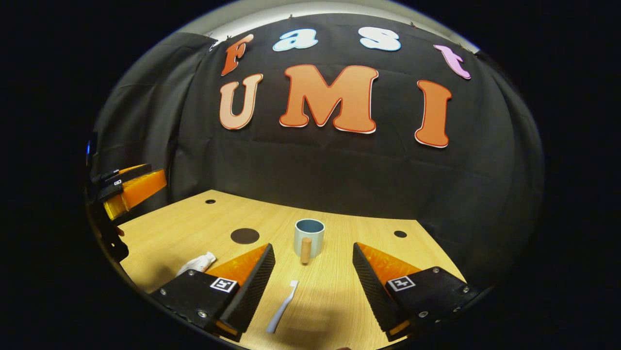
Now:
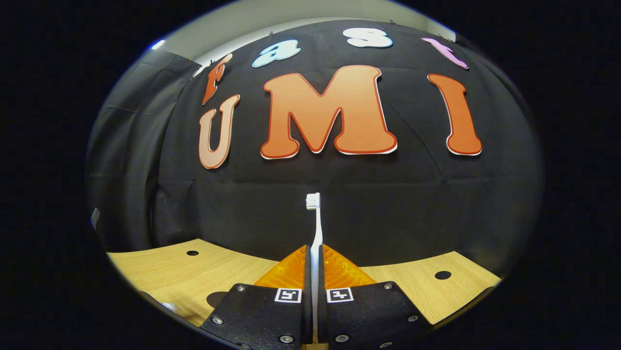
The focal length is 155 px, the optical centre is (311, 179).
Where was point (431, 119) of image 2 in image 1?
[407, 115]
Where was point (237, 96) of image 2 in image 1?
[261, 75]
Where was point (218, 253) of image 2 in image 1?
[232, 199]
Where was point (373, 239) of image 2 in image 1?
[351, 190]
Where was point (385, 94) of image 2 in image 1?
[377, 92]
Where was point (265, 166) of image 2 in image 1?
[281, 130]
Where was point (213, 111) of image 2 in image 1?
[235, 83]
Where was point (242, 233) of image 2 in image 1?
[255, 181]
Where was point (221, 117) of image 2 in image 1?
[245, 90]
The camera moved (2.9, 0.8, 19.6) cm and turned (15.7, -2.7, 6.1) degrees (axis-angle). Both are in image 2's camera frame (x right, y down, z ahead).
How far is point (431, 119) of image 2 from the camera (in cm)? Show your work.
In image 1: (407, 115)
Lens distortion: too large to triangulate
Depth: about 29.3 cm
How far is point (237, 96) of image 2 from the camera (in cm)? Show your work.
In image 1: (261, 75)
Lens distortion: too large to triangulate
Depth: about 46.5 cm
